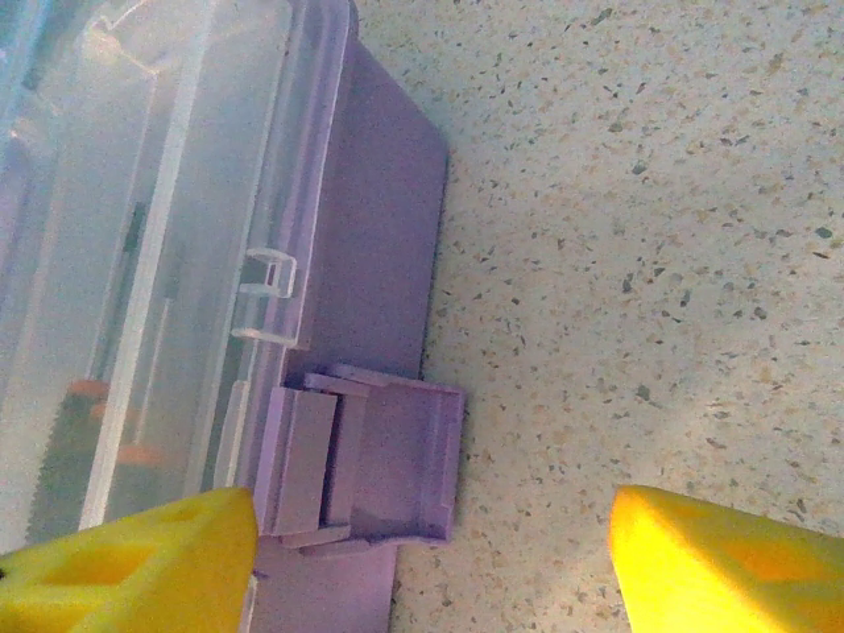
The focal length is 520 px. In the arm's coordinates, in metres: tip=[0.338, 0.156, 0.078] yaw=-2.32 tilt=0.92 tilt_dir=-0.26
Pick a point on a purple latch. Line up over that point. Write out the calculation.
Purple latch: at (376, 462)
Going straight down, the gripper lands at: (554, 504)
Gap right in the picture ≈ -0.037 m
Gap up in the picture ≈ 0.012 m
Picture right, in the arm's axes = (cos(yaw), sin(yaw)) = (cos(-2.32), sin(-2.32)) = (-0.681, -0.732)
Picture up, in the arm's axes = (-sin(yaw), cos(yaw)) = (0.732, -0.681)
Move = gap right × picture right + gap up × picture up = -0.037 × (-0.681, -0.732) + 0.012 × (0.732, -0.681) = (0.034, 0.019) m
Target = tip + move = (0.338, 0.156) + (0.034, 0.019) = (0.372, 0.175) m
Length of the move = √(0.034² + 0.019²) = 0.039 m
Already lined up (within 0.02 m)? 0.039 ≥ 0.02, so no
